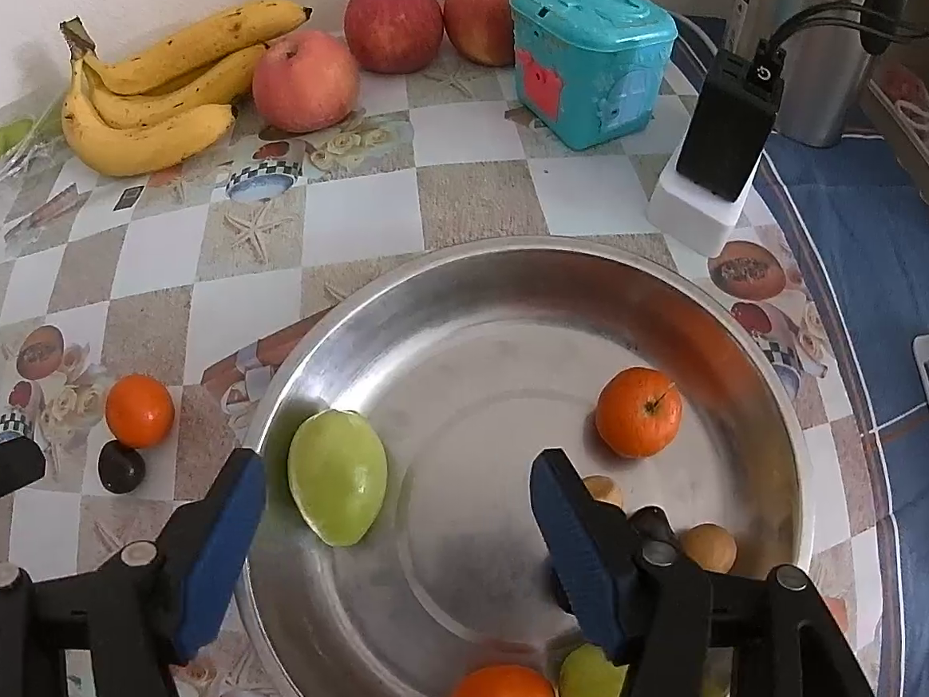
A grasp on the green fruit requires a jaw opening of about 0.039 m.
In the real scene, the green fruit located at (339,477) and the teal box located at (593,58) are separated by 0.230 m, point to point.
The steel bowl appears at a camera distance of 0.207 m.
Along the camera's viewing axis, the green fruit is 0.174 m out.
